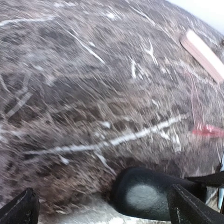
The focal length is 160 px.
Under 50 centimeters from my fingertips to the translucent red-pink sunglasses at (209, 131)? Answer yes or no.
Yes.
